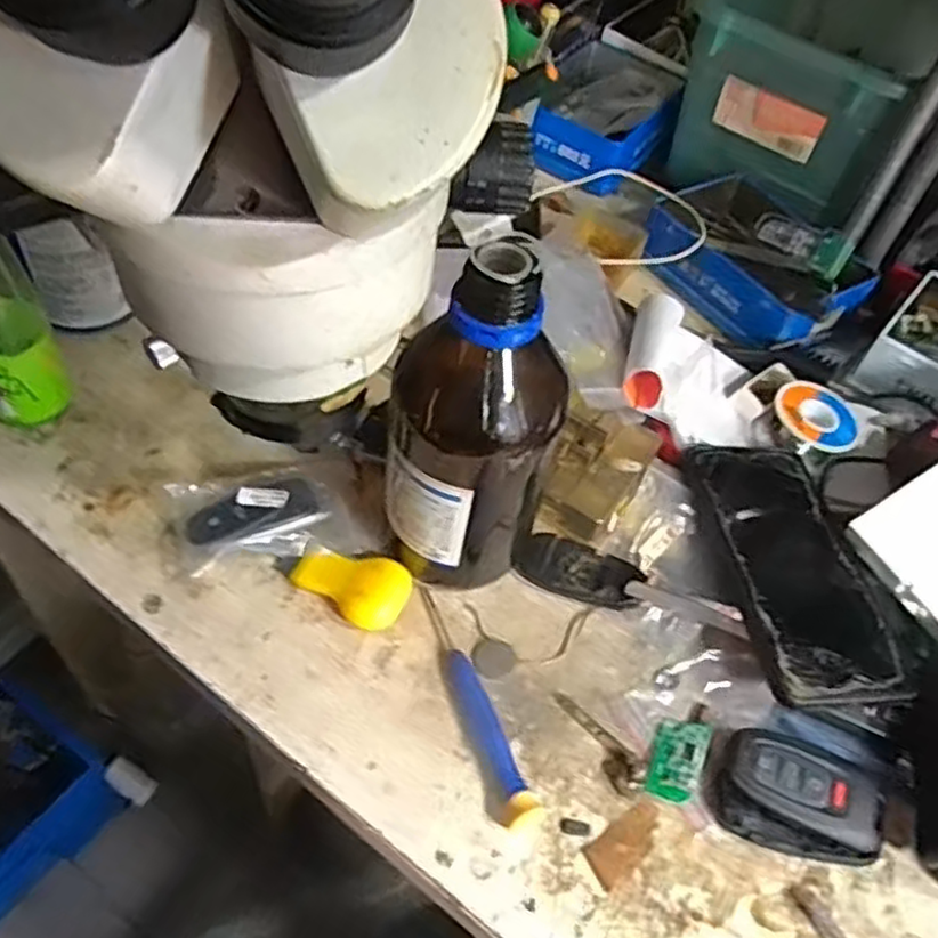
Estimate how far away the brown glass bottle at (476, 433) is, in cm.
36.7
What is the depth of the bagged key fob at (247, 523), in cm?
42.8
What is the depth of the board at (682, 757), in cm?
38.1
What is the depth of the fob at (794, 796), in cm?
37.2
